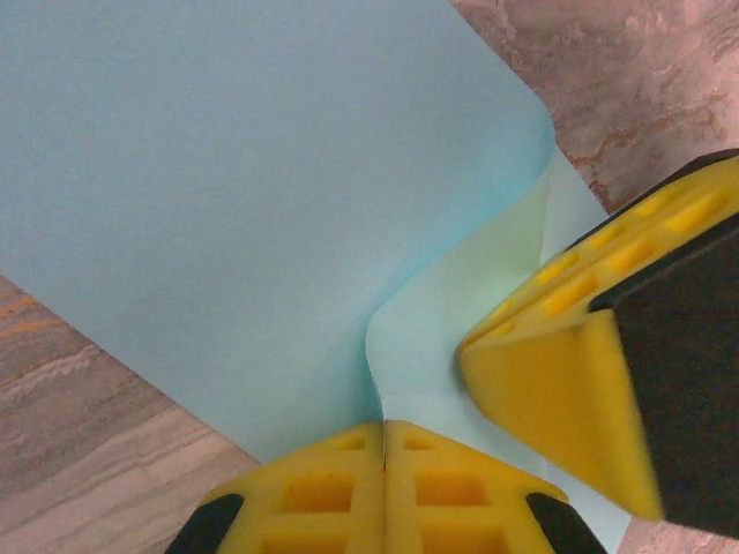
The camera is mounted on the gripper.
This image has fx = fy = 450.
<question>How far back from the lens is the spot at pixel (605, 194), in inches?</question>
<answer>around 4.7in</answer>
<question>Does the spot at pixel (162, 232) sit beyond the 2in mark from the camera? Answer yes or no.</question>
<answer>yes</answer>
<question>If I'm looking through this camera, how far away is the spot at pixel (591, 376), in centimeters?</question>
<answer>around 6.7cm</answer>
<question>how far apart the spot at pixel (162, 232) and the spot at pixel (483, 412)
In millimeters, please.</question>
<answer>around 73mm</answer>
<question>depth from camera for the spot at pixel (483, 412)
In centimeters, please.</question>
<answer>around 9.7cm</answer>
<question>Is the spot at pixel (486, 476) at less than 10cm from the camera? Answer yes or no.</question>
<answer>yes</answer>
